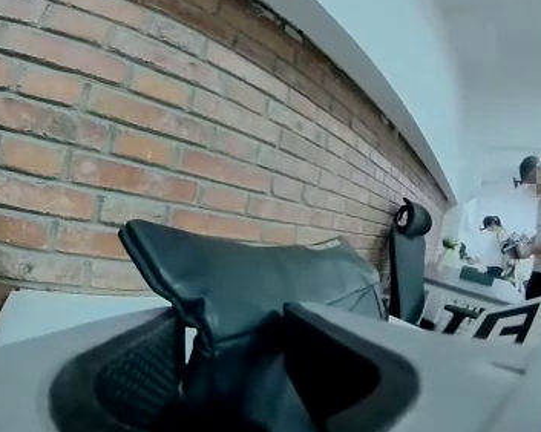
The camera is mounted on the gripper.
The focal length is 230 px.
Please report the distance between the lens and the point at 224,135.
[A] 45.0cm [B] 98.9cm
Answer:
[A] 45.0cm
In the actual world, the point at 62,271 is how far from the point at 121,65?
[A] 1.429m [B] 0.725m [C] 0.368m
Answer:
[C] 0.368m
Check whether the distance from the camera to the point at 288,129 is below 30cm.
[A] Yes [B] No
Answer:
[B] No
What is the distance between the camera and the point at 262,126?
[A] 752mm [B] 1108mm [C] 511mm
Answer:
[C] 511mm
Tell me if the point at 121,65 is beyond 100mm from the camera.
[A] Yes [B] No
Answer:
[A] Yes
